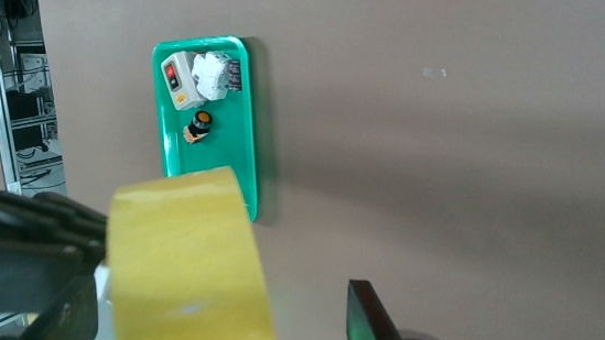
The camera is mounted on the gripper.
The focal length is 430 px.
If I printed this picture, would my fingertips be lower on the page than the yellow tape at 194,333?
No.
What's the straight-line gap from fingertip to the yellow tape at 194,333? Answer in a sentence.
From the end effector fingertips to the yellow tape at 194,333 it is 37 mm.
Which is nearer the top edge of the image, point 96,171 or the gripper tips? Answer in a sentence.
Point 96,171 is closer to the top edge than the gripper tips.
